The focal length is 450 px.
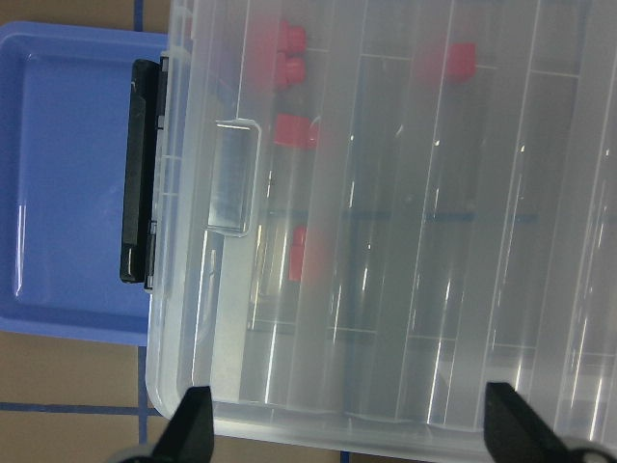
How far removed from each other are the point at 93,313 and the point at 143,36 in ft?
0.998

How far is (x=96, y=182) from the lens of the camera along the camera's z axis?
0.486 meters

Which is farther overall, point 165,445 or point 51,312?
point 51,312

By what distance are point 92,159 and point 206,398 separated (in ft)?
1.383

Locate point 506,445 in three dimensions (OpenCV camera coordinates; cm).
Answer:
(5.6, 6.2, 12.9)

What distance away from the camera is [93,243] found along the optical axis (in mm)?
491

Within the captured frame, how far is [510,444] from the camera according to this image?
4.96 inches

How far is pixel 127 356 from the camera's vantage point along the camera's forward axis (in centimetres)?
50.4

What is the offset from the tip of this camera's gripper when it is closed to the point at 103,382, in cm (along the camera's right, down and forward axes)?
(-25.0, 11.5, 34.7)

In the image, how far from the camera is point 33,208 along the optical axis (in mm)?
491

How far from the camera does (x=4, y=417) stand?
515 millimetres

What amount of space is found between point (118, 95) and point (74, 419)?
14.62 inches

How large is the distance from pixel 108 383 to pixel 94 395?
22 millimetres

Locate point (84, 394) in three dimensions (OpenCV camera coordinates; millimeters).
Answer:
(-262, 188, 510)

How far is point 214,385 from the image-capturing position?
11.63 inches

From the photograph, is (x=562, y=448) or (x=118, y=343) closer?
(x=562, y=448)

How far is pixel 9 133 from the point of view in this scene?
1.565 ft

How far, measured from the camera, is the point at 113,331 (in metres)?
0.488

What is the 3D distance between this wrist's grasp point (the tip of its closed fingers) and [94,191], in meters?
0.423

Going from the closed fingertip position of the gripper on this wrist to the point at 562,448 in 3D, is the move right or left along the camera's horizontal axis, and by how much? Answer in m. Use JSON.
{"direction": "right", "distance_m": 0.051}

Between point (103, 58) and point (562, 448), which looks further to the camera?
point (103, 58)

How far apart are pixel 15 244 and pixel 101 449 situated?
256 mm

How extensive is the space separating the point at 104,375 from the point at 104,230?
167 millimetres

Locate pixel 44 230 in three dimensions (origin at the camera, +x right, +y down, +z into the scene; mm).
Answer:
(-296, -1, 492)

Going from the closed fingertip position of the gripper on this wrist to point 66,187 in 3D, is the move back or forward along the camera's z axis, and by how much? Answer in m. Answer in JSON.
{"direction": "forward", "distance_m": 0.327}
